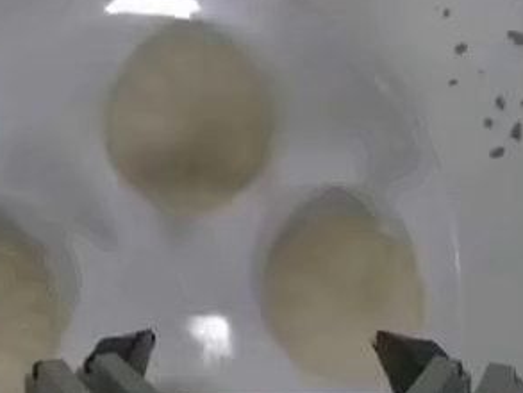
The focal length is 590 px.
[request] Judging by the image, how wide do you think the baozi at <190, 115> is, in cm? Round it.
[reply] about 8 cm
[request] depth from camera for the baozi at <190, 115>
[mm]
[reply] about 282 mm
